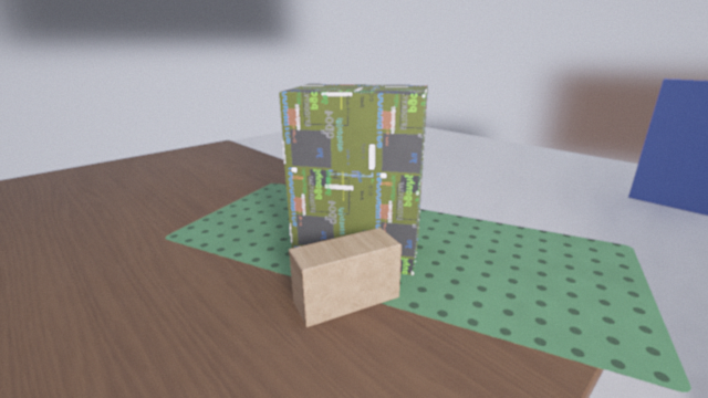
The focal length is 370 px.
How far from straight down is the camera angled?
67 degrees

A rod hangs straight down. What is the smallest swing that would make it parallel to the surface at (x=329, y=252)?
90 degrees

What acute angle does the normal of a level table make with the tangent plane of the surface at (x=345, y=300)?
0 degrees

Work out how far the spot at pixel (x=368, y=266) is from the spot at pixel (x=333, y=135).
15.7 cm

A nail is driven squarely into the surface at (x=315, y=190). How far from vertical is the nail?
90 degrees

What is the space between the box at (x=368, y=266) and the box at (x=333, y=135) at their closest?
1.3 cm

